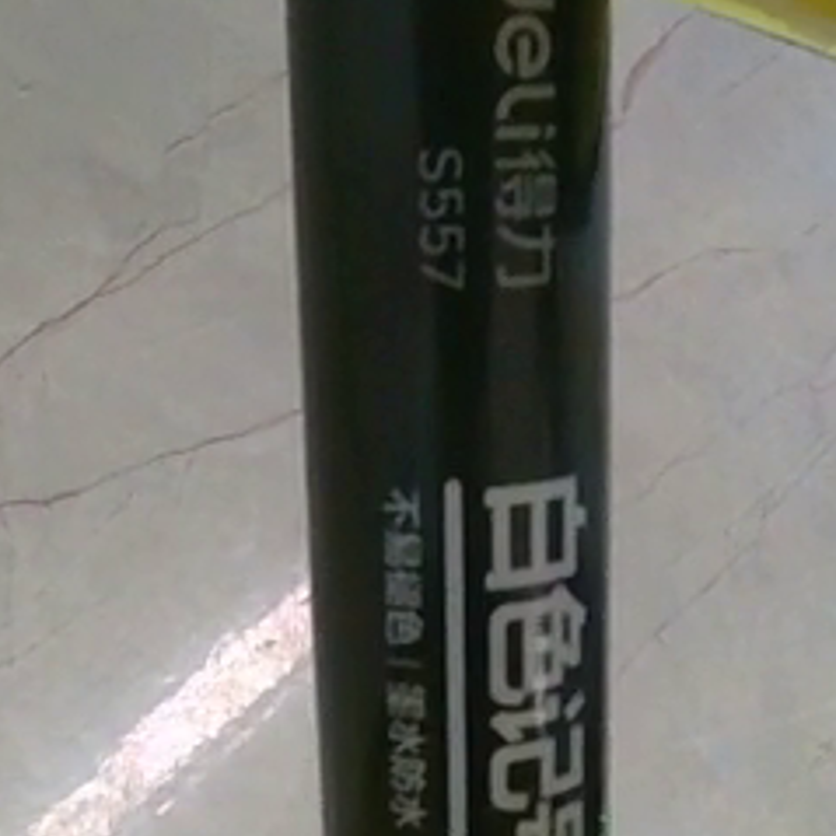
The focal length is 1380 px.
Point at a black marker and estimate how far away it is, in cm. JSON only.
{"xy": [449, 29], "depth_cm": 6.7}
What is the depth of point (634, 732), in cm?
19.1
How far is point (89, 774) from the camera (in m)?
0.151
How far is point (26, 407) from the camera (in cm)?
14.0
